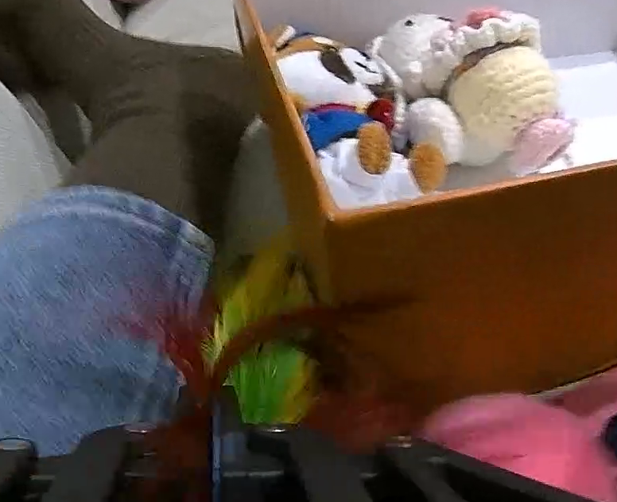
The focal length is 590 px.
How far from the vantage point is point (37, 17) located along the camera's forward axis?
322 mm

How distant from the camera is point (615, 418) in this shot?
16.7 cm

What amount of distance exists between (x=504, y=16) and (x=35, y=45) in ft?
0.898

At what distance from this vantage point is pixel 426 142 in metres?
0.254

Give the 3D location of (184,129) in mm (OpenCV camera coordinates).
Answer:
(-63, -63, 298)

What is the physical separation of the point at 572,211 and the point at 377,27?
0.212 m

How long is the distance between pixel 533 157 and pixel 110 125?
213mm

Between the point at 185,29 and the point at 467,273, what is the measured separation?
365 millimetres

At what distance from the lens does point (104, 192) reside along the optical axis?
0.722 ft

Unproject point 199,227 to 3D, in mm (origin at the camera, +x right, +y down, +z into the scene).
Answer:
(-46, -10, 246)

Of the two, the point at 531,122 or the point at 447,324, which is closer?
the point at 447,324

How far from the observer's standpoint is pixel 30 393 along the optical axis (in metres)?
0.142

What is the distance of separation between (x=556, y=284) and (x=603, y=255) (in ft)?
0.055

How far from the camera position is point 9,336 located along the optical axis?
0.152 meters

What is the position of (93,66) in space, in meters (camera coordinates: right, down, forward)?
(-0.125, -0.111, 0.325)

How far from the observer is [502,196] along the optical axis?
135mm

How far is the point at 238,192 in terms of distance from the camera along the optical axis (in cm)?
32.1

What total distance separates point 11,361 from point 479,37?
8.73 inches

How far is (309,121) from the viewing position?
0.846 feet

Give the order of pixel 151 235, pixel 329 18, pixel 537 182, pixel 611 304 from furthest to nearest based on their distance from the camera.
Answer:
pixel 329 18
pixel 151 235
pixel 611 304
pixel 537 182

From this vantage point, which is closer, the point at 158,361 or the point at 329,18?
the point at 158,361

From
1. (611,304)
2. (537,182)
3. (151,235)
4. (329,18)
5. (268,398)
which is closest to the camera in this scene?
(537,182)

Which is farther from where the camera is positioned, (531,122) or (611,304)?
(531,122)
